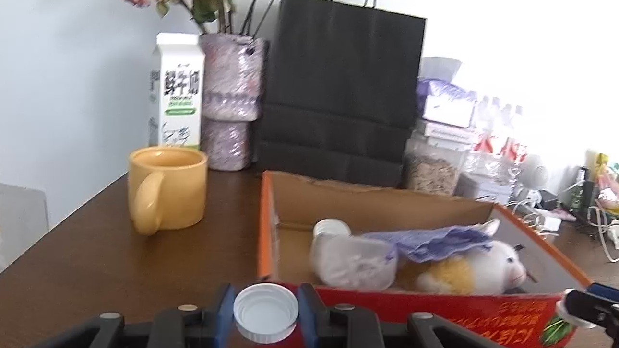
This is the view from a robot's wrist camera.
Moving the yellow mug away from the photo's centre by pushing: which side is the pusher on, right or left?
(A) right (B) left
A
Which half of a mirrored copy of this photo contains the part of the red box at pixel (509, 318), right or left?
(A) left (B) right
A
